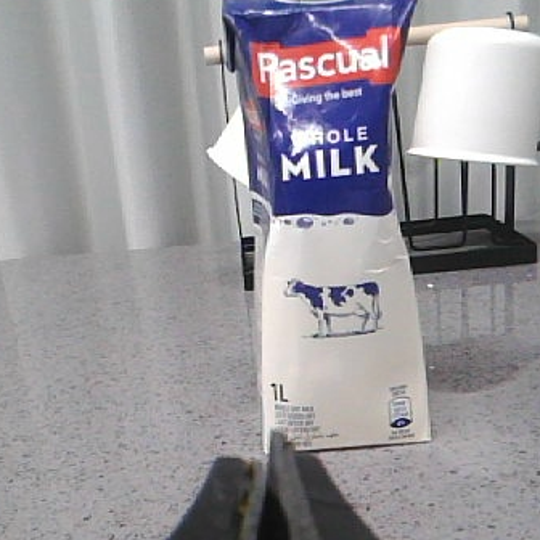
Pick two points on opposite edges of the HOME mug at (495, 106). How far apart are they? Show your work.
Physical size ≈ 8.5 cm
Edges: (490, 161), (503, 30)
Size in the image = sqrt((503 - 490)^2 + (161 - 30)^2) = 132 px
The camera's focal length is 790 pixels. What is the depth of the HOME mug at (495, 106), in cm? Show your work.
Distance from the camera = focal length * physical size / size in the image = 790 * 8.5 / 132 = 50.9 cm
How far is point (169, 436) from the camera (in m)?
0.385
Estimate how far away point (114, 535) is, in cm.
30.7
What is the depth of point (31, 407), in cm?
43.4
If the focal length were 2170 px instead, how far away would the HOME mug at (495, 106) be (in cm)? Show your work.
Distance from the camera = focal length * physical size / size in the image = 2170 * 8.5 / 132 = 139.7 cm
